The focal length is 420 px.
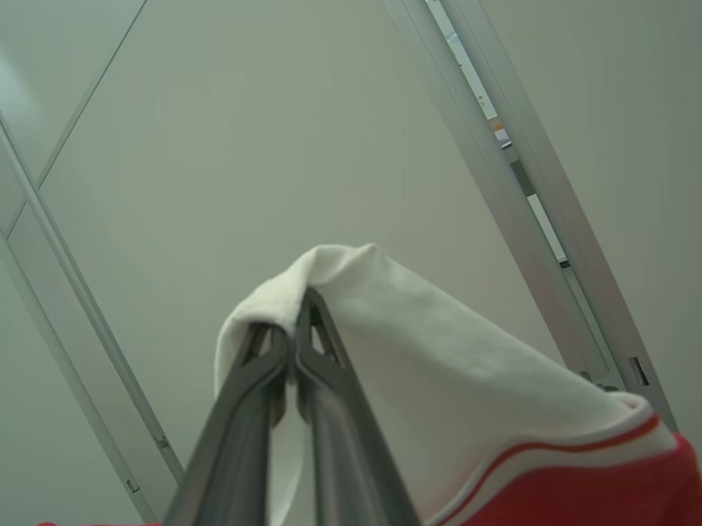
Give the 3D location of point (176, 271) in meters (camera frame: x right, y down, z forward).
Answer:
(-0.317, 0.015, 0.729)

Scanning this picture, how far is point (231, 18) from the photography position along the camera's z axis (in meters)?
0.520

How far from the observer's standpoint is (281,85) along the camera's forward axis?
52.4cm

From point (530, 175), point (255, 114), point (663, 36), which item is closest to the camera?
point (663, 36)

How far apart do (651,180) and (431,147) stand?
19.8 cm

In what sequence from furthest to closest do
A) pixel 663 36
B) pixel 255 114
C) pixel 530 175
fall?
pixel 255 114
pixel 530 175
pixel 663 36

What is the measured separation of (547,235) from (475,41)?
0.207 metres

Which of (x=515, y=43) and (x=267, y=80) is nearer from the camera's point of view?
(x=515, y=43)

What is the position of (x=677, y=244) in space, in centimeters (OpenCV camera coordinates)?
(29.5, -1.6, 42.6)

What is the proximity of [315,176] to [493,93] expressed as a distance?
0.723 feet

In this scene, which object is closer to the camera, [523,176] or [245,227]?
[523,176]

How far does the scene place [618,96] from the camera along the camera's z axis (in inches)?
15.88

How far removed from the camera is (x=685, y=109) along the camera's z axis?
1.271 ft

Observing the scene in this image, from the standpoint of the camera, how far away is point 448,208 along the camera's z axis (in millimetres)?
495

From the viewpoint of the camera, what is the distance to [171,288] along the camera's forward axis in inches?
29.63

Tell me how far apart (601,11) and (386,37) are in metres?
0.190

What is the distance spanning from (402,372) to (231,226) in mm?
553

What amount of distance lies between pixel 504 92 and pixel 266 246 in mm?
360

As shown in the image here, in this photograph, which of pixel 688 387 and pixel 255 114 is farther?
pixel 255 114

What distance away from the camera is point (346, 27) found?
470mm

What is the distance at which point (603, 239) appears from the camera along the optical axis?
0.452 meters

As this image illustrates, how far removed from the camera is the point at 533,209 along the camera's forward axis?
0.464 meters

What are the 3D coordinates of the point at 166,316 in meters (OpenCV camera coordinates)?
(-0.363, 0.106, 0.785)
